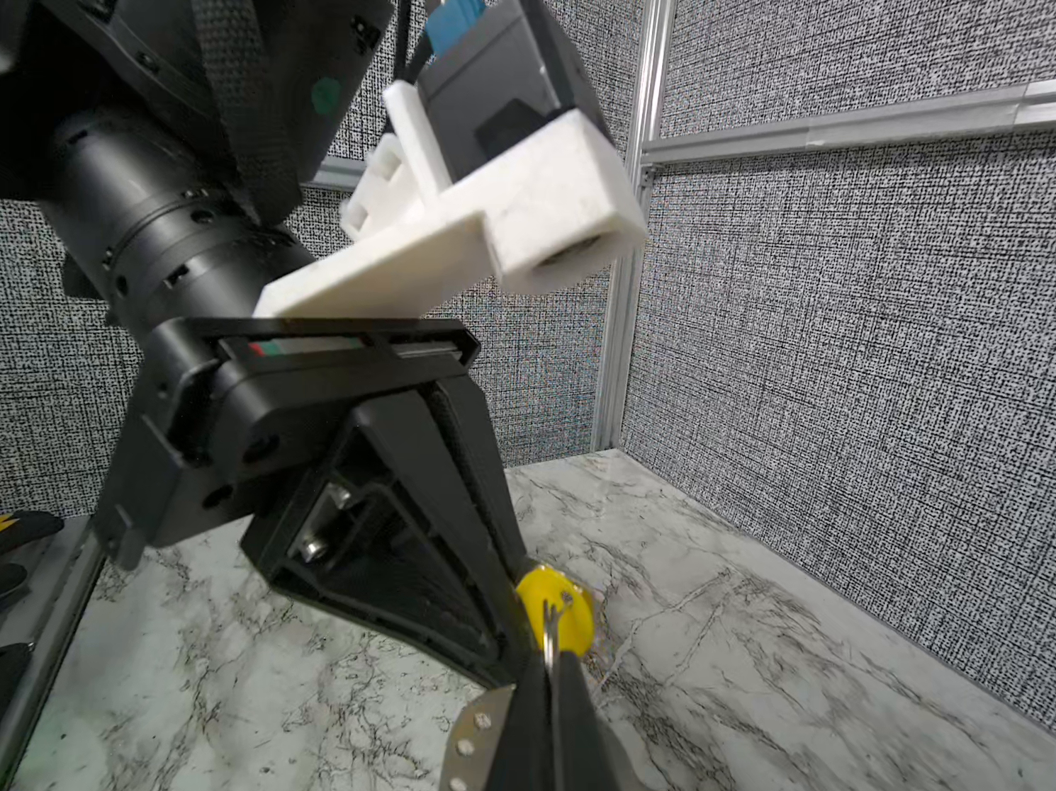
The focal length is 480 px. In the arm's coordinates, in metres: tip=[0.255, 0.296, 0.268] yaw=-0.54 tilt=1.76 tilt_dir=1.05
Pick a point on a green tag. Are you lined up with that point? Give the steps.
Green tag: pixel (327, 86)
Where the gripper would land if lowered straight down: below the image
Offset right in the image ≈ -0.074 m
Offset up in the image ≈ 0.082 m
Image right, in the arm's axes = (cos(yaw), sin(yaw)) = (cos(-0.54), sin(-0.54)) = (0.858, -0.514)
Image up, in the arm's axes = (-sin(yaw), cos(yaw)) = (0.514, 0.858)
Move = offset right * image right + offset up * image up = -0.074 * (0.858, -0.514) + 0.082 * (0.514, 0.858) = (-0.021, 0.108) m
Goal = tip + move = (0.255, 0.296) + (-0.021, 0.108) = (0.234, 0.404) m
Distance to move = sqrt((-0.021)^2 + 0.108^2) = 0.110 m
Lined up (within 0.02 m)? 0.110 >= 0.02, so no
